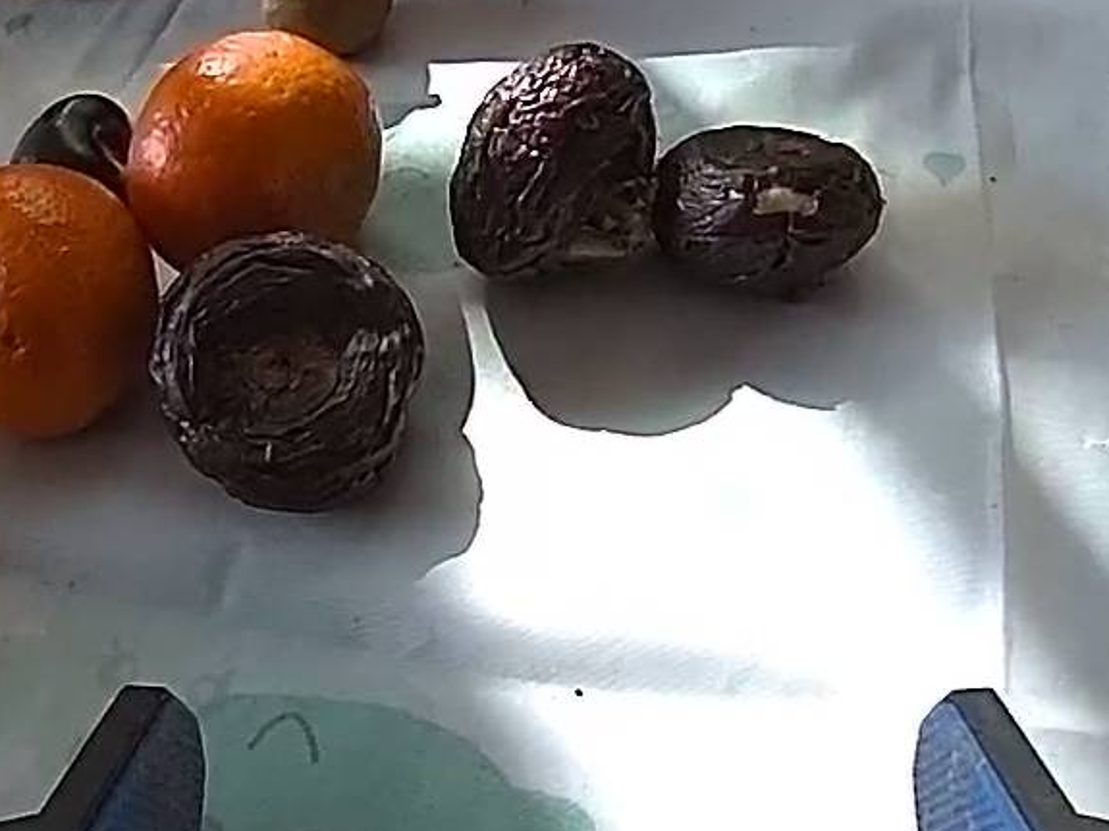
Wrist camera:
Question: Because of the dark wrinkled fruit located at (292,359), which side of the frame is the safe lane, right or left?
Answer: Right

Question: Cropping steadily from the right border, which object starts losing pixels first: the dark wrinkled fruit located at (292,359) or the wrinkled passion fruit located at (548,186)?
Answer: The wrinkled passion fruit

